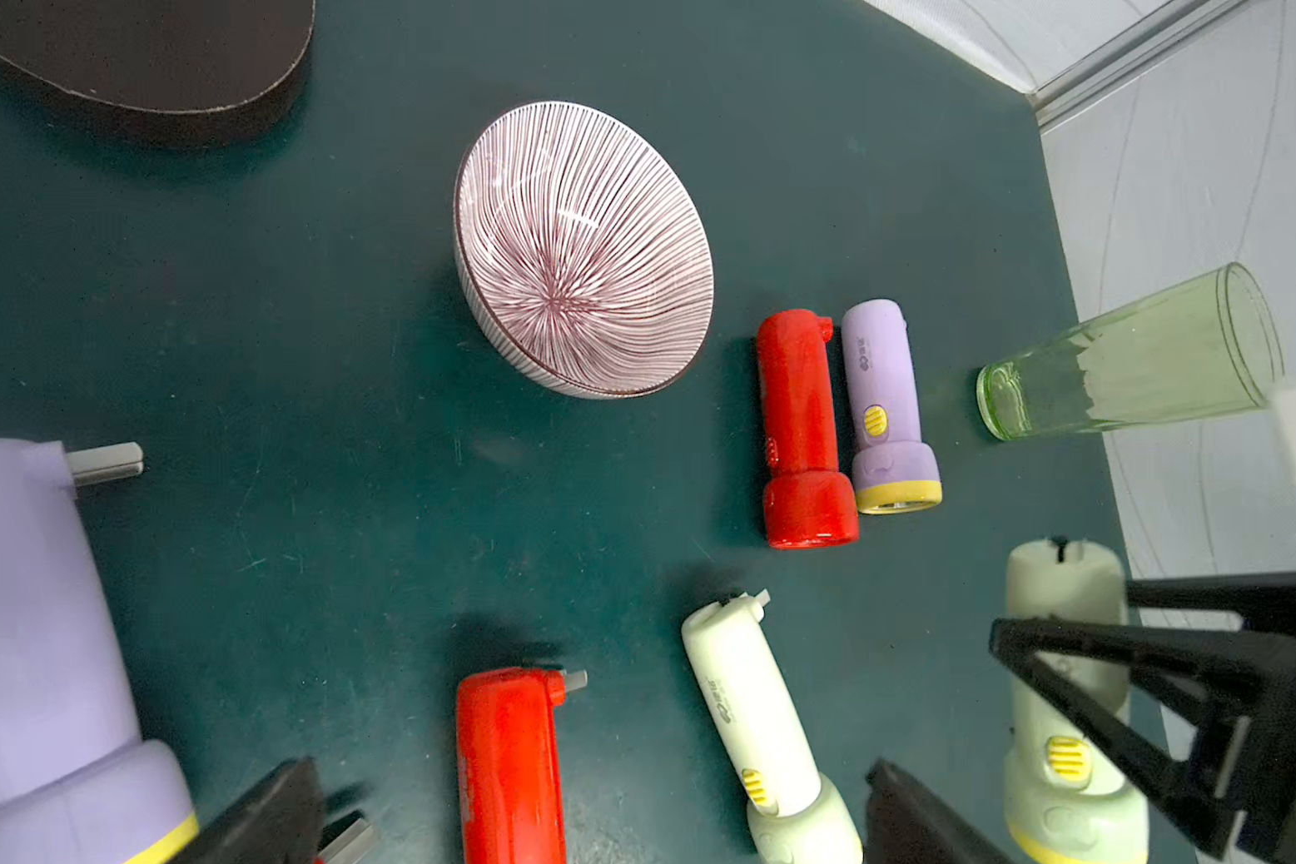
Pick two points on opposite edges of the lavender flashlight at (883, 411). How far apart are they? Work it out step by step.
Actual size: about 12.2 cm
Edge pixels: (864, 302), (902, 512)
Size in pixels = sqrt((902 - 864)^2 + (512 - 302)^2) = 213 px
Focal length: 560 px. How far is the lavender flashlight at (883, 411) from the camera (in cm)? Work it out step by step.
Depth = focal length * actual size / size in pixels = 560 * 12.2 / 213 = 32.1 cm
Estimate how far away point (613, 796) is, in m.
0.245
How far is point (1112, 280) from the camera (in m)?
0.549
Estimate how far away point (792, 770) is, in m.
0.248
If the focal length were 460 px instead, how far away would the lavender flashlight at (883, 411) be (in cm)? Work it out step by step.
Depth = focal length * actual size / size in pixels = 460 * 12.2 / 213 = 26.3 cm
